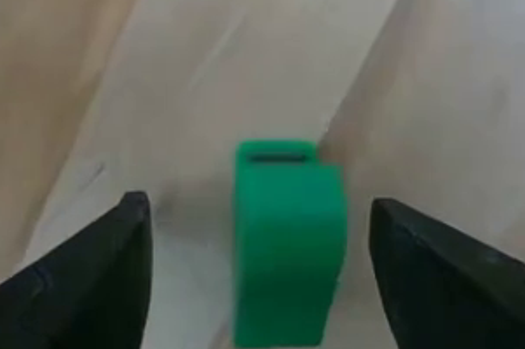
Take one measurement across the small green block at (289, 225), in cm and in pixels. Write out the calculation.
Physical size ≈ 4.0 cm
Opposite edges: (289, 140), (289, 346)
Size in pixels = 346 − 140 = 206 px
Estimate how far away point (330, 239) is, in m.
0.099
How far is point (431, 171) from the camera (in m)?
0.121
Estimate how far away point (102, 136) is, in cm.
11.5
